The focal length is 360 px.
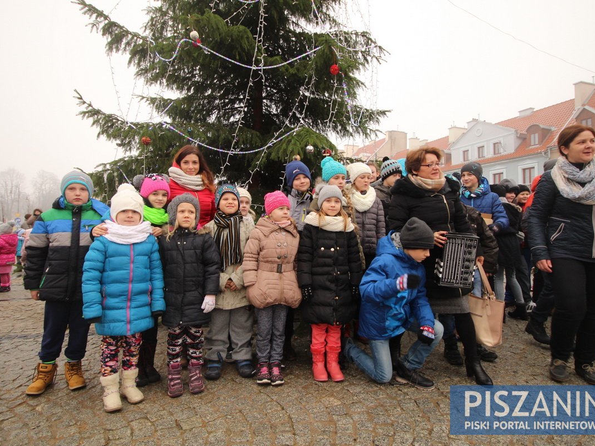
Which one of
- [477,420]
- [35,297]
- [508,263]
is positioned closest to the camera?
[477,420]

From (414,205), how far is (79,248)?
325cm

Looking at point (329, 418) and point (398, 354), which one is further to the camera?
point (398, 354)

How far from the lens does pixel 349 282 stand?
12.1 feet

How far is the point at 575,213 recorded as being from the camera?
3457 millimetres

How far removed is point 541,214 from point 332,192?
6.94 ft

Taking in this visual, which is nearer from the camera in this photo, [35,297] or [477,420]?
[477,420]

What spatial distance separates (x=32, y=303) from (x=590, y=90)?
36.2 m

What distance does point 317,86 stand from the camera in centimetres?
568

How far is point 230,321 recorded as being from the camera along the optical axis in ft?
13.1

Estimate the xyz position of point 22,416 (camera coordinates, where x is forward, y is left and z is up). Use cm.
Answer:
(297, 231, -163)

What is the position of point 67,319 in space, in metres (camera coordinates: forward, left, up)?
(3.47, 2.26, -0.94)

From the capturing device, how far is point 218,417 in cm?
293

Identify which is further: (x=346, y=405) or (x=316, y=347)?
(x=316, y=347)

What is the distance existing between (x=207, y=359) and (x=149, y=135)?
3.15 meters

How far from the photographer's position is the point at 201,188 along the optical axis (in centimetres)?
436

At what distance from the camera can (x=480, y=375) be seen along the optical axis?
3.39 m

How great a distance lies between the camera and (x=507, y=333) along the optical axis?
16.3 ft

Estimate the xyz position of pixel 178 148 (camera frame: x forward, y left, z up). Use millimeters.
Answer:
(5489, 1844, 1158)

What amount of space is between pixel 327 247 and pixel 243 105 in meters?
3.62

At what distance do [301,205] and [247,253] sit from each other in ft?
3.68

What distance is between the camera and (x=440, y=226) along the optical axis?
3.43 meters

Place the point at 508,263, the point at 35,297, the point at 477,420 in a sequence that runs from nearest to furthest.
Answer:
the point at 477,420, the point at 35,297, the point at 508,263
